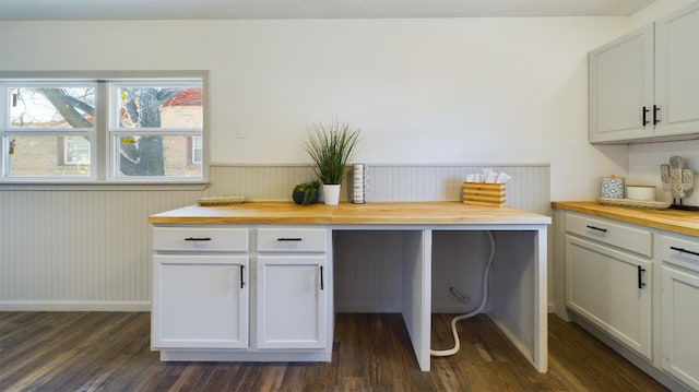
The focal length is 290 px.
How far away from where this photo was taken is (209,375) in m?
1.51

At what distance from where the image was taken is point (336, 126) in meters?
2.19

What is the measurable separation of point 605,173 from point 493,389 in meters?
1.80

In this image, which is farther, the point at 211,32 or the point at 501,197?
the point at 211,32

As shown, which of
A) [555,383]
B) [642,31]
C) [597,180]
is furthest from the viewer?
[597,180]

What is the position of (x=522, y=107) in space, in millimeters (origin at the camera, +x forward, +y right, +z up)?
(2184, 1285, 657)

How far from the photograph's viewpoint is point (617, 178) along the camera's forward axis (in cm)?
205

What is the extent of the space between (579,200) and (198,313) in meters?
2.66

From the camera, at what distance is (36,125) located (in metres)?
2.29

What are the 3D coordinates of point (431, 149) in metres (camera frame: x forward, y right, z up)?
(2.20, 0.62, 0.35)

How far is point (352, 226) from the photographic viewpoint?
4.99 ft

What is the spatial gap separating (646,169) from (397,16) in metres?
2.06

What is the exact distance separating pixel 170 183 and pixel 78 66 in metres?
1.13

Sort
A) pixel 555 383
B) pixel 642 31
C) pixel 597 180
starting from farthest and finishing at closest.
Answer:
pixel 597 180
pixel 642 31
pixel 555 383

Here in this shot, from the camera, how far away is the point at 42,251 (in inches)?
87.0

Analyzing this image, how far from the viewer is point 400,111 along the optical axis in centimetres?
219

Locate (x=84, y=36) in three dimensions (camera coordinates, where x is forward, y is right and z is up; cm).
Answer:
(221, -199, 120)

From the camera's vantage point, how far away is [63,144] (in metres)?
2.28

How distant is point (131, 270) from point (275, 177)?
1293 mm

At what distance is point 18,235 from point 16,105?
1.01 m

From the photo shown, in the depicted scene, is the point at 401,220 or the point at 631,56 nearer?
the point at 401,220

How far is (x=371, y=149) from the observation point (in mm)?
2195

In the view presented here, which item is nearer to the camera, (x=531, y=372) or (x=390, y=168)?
(x=531, y=372)
